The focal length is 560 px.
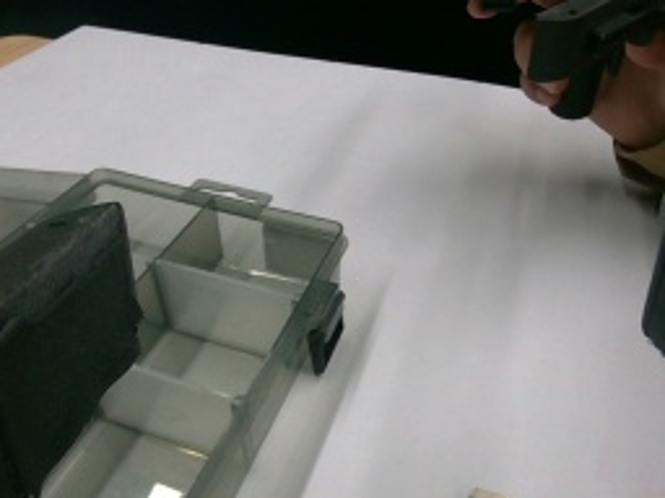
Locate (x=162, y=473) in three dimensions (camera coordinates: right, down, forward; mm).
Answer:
(-60, 79, 199)

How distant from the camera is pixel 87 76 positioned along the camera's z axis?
46.4 centimetres

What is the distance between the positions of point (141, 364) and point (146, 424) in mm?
35

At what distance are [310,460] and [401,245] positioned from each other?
0.134 m

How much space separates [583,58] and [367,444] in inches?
6.19

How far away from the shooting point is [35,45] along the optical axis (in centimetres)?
56.4

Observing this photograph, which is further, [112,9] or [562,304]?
[112,9]

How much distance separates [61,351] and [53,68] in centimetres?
48.1

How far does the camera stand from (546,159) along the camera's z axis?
0.374m

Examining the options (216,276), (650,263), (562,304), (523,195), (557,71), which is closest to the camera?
(557,71)

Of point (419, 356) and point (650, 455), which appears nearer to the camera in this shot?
point (650, 455)

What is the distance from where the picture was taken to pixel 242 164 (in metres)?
0.364

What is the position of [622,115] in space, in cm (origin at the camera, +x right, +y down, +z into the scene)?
(15.2, -7.0, 29.0)

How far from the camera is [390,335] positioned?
0.251 m

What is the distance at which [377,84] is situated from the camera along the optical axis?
0.459 m

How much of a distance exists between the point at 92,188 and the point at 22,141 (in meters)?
0.150

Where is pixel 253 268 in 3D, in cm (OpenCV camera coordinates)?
(-3.9, 1.0, 28.0)

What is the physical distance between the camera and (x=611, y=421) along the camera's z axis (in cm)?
21.6

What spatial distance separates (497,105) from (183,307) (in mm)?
309

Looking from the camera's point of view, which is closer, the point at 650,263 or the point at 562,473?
the point at 562,473

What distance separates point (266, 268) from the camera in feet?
0.906

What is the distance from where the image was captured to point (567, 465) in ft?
0.661

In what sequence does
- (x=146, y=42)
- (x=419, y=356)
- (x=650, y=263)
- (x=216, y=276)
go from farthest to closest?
(x=146, y=42) > (x=650, y=263) > (x=419, y=356) > (x=216, y=276)
